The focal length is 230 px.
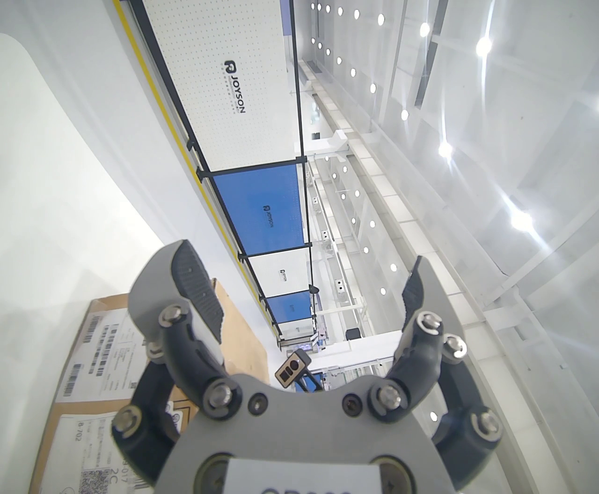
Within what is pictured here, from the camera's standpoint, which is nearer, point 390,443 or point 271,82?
point 390,443

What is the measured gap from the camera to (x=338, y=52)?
5.958m

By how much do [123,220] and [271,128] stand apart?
2.075 meters

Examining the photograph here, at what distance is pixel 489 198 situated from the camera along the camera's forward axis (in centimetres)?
361.0

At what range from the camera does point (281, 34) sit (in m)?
1.604

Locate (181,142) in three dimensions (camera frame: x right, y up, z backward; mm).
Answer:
(-1135, 951, -1992)

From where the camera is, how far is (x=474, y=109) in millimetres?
3451

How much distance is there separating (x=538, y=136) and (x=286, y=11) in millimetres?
3480

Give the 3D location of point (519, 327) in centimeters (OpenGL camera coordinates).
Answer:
(351.5, -132.7, -343.8)

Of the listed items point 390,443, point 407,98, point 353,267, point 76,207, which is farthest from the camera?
point 353,267

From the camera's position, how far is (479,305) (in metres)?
4.176

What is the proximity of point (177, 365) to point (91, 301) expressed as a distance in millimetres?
315

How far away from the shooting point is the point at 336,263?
6.282 m

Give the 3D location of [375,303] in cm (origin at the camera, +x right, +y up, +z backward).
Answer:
(187.6, -151.2, -596.4)

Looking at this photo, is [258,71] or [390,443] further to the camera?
[258,71]

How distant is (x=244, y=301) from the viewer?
3.376 metres

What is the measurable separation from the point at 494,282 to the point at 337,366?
11.430 ft

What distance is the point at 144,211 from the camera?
1.382 meters

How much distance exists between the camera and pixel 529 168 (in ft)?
9.560

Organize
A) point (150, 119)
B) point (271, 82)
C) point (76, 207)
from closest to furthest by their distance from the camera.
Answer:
point (76, 207), point (150, 119), point (271, 82)

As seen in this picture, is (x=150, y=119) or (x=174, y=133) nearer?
(x=150, y=119)

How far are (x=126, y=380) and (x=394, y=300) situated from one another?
6209mm

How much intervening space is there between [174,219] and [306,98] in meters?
6.206
